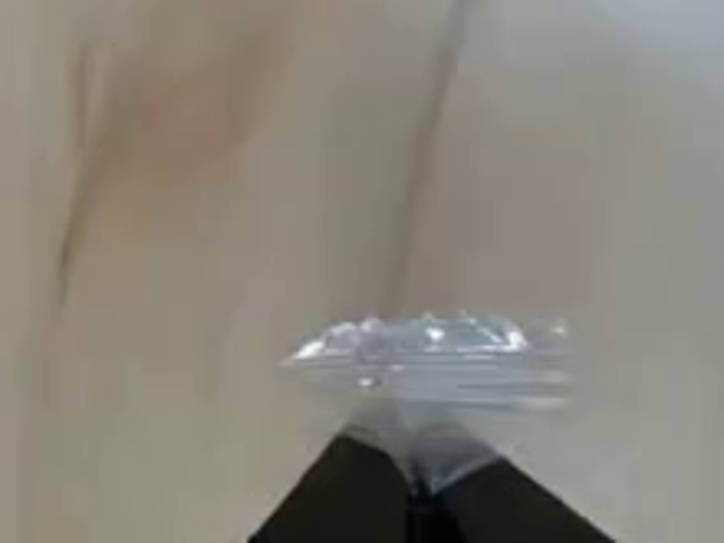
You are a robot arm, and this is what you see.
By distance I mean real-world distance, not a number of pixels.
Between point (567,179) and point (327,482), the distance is 7.9 centimeters.
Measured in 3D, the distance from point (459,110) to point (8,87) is 6.6 centimeters.
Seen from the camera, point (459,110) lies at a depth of 15.1 centimeters.
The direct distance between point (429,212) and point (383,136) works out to 1.3 centimeters.
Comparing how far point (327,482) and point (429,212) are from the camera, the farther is point (429,212).
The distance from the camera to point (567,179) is 15.2 centimeters.
